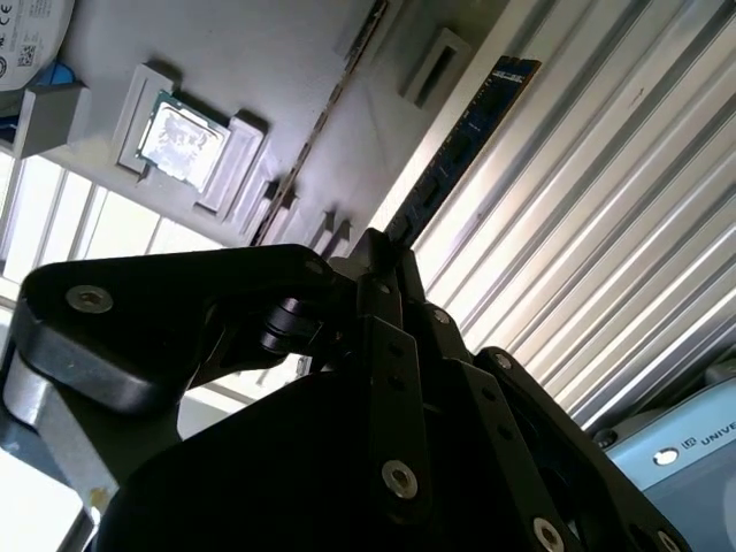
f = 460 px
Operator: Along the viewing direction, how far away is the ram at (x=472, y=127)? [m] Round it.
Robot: 0.13 meters
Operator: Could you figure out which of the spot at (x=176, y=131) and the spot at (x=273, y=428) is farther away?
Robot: the spot at (x=176, y=131)
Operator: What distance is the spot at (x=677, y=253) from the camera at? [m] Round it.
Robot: 0.29 meters
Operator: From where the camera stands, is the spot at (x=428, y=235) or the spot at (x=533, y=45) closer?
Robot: the spot at (x=533, y=45)
